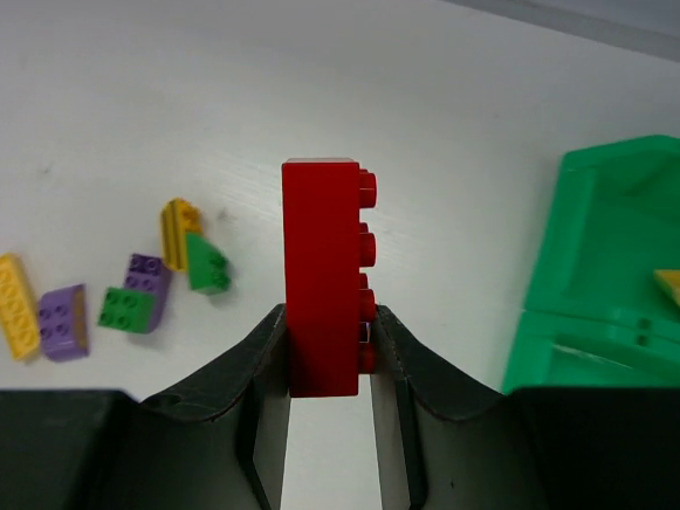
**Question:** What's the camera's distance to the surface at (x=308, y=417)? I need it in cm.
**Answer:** 34.8

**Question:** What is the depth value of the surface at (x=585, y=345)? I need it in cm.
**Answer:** 29.1

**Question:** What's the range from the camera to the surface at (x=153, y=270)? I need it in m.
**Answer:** 0.370

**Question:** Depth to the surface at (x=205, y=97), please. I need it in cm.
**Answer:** 42.1

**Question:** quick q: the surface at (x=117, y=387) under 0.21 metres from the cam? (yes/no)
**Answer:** no

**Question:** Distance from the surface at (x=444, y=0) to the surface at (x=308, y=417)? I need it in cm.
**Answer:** 37.1

